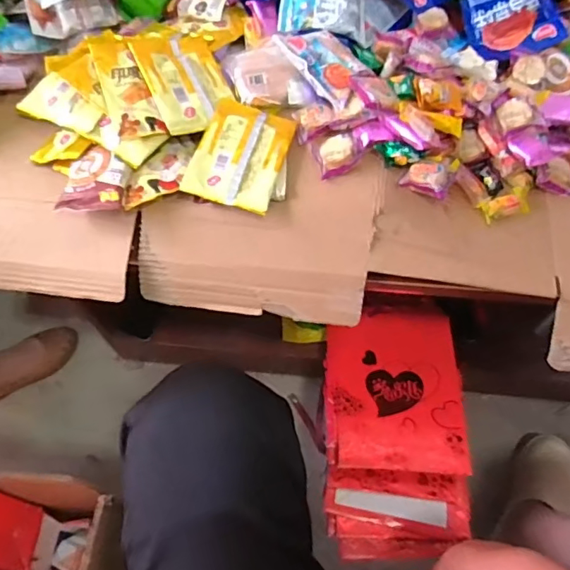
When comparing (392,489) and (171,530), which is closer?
(171,530)

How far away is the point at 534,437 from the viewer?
34.96 inches

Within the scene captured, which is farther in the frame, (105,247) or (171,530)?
(105,247)

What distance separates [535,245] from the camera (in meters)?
0.615

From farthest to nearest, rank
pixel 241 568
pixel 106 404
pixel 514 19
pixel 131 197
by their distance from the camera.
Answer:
1. pixel 106 404
2. pixel 514 19
3. pixel 131 197
4. pixel 241 568

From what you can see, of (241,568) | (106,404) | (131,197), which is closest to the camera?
(241,568)

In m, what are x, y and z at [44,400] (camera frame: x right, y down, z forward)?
(-0.474, 0.228, 1.002)

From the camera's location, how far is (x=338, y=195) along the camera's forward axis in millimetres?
599

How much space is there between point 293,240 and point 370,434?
330 millimetres

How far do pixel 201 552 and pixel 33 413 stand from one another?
0.697 meters

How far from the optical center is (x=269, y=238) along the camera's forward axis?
1.966 ft

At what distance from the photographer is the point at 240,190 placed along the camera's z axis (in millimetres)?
589

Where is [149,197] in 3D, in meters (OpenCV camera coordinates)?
(-0.160, -0.103, 0.599)

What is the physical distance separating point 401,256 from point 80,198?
38.1 centimetres

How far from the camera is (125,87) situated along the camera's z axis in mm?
618

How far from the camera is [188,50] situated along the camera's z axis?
666mm

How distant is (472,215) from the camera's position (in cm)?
62.1

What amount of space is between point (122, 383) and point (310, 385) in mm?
379

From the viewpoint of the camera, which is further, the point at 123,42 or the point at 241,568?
the point at 123,42

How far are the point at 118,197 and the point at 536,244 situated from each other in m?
0.499

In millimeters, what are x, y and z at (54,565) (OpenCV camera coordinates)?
(-317, 386, 699)

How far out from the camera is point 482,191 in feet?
2.064

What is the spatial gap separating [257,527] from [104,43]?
1.932ft
